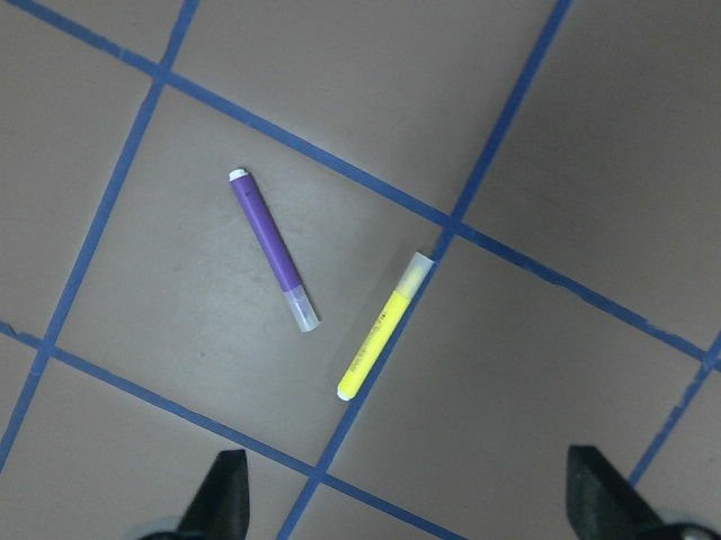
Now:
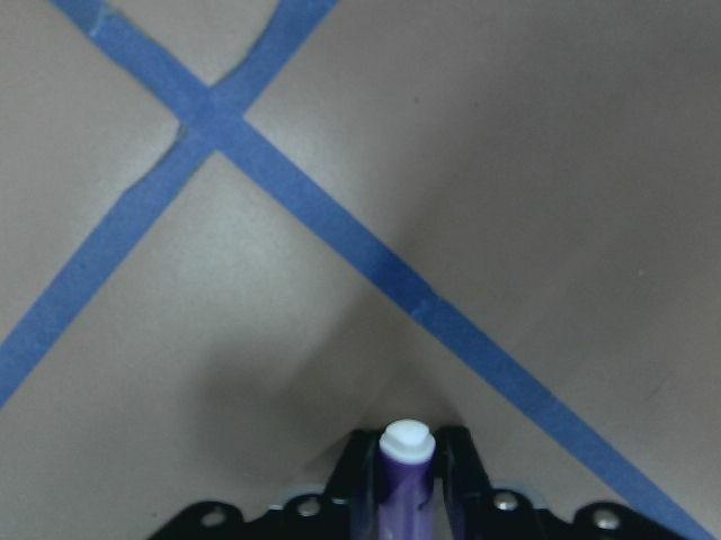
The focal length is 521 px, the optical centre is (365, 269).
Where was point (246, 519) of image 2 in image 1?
on the gripper
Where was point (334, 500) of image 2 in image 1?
on the gripper
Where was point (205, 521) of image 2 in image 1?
on the gripper
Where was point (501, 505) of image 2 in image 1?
on the gripper
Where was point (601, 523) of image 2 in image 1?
on the gripper
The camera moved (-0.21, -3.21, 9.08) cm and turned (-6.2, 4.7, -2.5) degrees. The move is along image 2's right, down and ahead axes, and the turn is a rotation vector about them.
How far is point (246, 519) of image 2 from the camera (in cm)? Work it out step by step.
In image 1: it moves with the camera, so can't triangulate
Estimated depth: about 10.4 cm
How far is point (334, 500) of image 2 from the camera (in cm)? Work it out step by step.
In image 1: it moves with the camera, so can't triangulate
Estimated depth: about 11.4 cm
